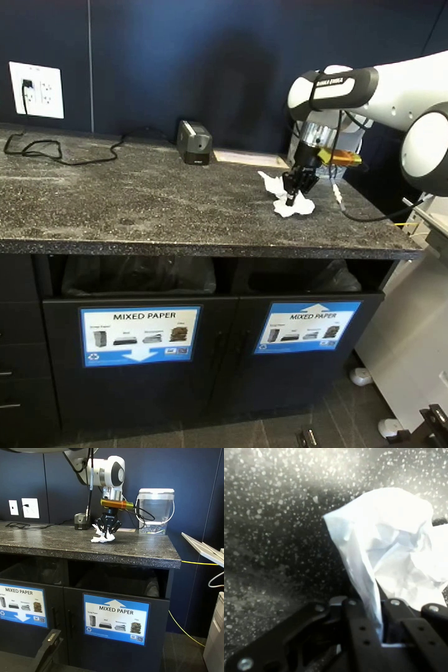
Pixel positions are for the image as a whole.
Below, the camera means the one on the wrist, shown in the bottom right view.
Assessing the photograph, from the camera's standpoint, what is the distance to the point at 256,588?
16.0 centimetres

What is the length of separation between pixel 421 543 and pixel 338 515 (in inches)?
2.31

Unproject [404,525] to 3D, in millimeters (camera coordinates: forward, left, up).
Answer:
(147, -42, 21)

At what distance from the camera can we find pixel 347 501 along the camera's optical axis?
0.513ft

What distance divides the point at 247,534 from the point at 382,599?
0.095m

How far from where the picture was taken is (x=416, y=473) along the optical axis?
16.1 cm

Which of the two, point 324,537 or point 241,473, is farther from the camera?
point 324,537

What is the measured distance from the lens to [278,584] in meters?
0.162

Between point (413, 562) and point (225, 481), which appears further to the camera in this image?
point (413, 562)

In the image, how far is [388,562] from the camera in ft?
0.518

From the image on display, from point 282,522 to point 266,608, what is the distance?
2.51 inches

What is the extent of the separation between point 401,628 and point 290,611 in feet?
0.300

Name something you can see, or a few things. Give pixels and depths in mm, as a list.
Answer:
- crumpled white paper scrap (409, 550): 156 mm

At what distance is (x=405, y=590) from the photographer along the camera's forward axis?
6.47 inches

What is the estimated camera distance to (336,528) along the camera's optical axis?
140mm

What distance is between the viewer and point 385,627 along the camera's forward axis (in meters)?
0.127

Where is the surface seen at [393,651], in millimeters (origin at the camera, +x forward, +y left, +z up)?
(95, -23, -37)
